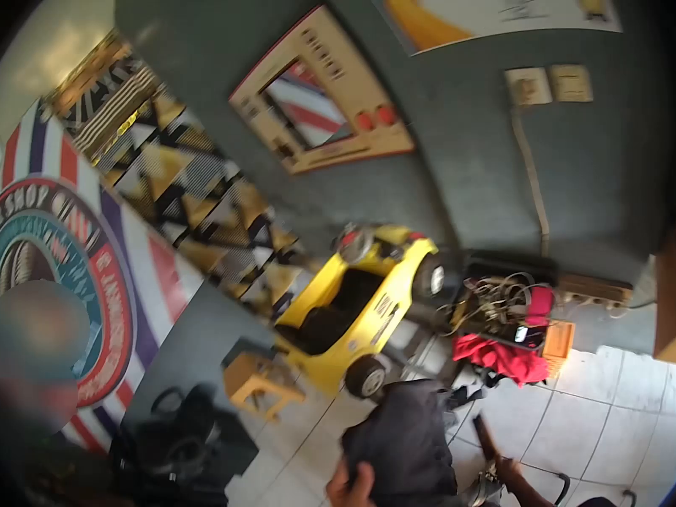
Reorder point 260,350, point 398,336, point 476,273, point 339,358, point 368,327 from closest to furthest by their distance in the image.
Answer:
point 339,358
point 368,327
point 476,273
point 398,336
point 260,350

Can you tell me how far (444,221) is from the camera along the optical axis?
0.859 metres

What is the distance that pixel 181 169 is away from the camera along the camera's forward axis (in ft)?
4.554

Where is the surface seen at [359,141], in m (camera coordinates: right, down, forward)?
(0.069, -0.364, 0.785)

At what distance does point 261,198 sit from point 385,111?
1.316 m

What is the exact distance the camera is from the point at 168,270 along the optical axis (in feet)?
4.622

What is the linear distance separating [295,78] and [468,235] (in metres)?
1.902

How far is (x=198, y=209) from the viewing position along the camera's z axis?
1.549 metres

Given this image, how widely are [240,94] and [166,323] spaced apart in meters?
1.410

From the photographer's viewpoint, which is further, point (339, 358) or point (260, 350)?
point (260, 350)

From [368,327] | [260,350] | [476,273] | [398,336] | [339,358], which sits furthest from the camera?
[260,350]

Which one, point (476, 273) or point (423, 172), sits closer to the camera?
point (423, 172)

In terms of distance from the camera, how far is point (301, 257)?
209.3cm

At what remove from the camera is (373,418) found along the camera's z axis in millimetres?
232

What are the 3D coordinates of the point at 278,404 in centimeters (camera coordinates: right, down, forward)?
(-43.1, 106.6, 158.8)

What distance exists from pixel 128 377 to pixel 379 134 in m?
2.010

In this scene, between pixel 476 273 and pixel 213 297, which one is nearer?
pixel 476 273

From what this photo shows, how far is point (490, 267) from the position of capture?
84.4cm

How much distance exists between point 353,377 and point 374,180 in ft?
2.308

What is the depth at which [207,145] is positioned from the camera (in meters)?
1.443

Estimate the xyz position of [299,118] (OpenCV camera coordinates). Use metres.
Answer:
(-0.321, -1.116, 1.927)

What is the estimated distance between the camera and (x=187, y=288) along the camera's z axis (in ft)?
4.784

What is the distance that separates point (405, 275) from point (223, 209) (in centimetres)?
131.3
